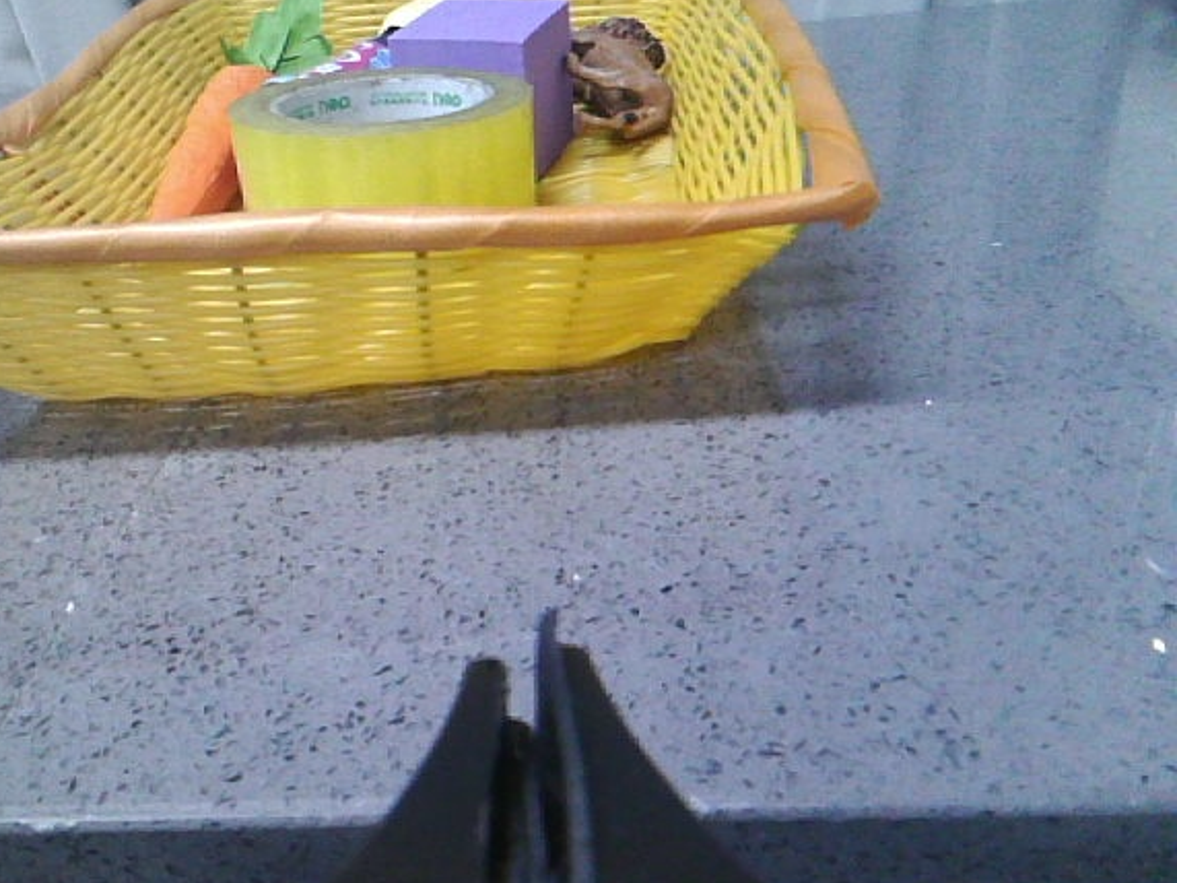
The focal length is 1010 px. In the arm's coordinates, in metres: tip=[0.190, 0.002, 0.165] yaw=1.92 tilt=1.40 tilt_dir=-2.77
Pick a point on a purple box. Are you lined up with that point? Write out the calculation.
Purple box: at (487, 50)
Where the gripper would land if it went straight down: below the picture
Error right in the picture ≈ -0.012 m
Error up in the picture ≈ 0.351 m
Picture right, in the arm's axes = (cos(yaw), sin(yaw)) = (cos(1.92), sin(1.92)) = (-0.342, 0.940)
Picture up, in the arm's axes = (-sin(yaw), cos(yaw)) = (-0.940, -0.342)
Move = error right × picture right + error up × picture up = -0.012 × (-0.342, 0.940) + 0.351 × (-0.940, -0.342) = (-0.326, -0.131) m
Target = tip + move = (0.190, 0.002) + (-0.326, -0.131) = (-0.136, -0.129) m
Distance to move = √((-0.326)² + (-0.131)²) = 0.351 m
Lined up (within 0.02 m)? 0.351 ≥ 0.02, so no
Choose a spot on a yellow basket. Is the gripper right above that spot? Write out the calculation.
Yellow basket: at (374, 293)
Where the gripper would land if it went straight down: below the picture
Error right in the picture ≈ -0.042 m
Error up in the picture ≈ 0.169 m
Picture right, in the arm's axes = (cos(yaw), sin(yaw)) = (cos(1.92), sin(1.92)) = (-0.342, 0.940)
Picture up, in the arm's axes = (-sin(yaw), cos(yaw)) = (-0.940, -0.342)
Move = error right × picture right + error up × picture up = -0.042 × (-0.342, 0.940) + 0.169 × (-0.940, -0.342) = (-0.144, -0.097) m
Target = tip + move = (0.190, 0.002) + (-0.144, -0.097) = (0.046, -0.095) m
Distance to move = √((-0.144)² + (-0.097)²) = 0.174 m
Lined up (within 0.02 m)? 0.174 ≥ 0.02, so no
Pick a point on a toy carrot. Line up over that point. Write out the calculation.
Toy carrot: at (205, 133)
Where the gripper would land if it went straight down: below the picture
Error right in the picture ≈ -0.136 m
Error up in the picture ≈ 0.360 m
Picture right, in the arm's axes = (cos(yaw), sin(yaw)) = (cos(1.92), sin(1.92)) = (-0.342, 0.940)
Picture up, in the arm's axes = (-sin(yaw), cos(yaw)) = (-0.940, -0.342)
Move = error right × picture right + error up × picture up = -0.136 × (-0.342, 0.940) + 0.360 × (-0.940, -0.342) = (-0.292, -0.251) m
Target = tip + move = (0.190, 0.002) + (-0.292, -0.251) = (-0.102, -0.249) m
Distance to move = √((-0.292)² + (-0.251)²) = 0.385 m
Lined up before moving (within 0.02 m)? 0.385 ≥ 0.02, so no
